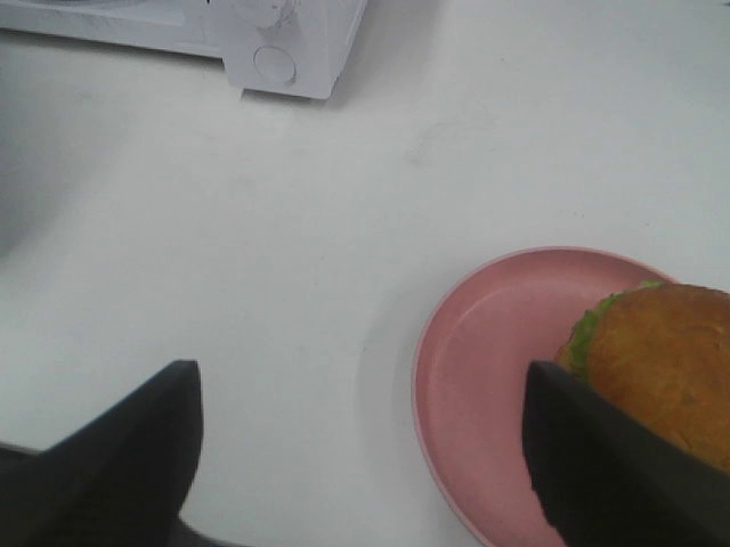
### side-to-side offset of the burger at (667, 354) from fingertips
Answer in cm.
About 14.5 cm to the right, I think.

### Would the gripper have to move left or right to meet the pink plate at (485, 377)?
Right.

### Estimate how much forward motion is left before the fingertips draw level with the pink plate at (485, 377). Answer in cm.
That'd be 19.7 cm.

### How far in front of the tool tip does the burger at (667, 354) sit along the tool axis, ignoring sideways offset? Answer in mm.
That'd be 131 mm.

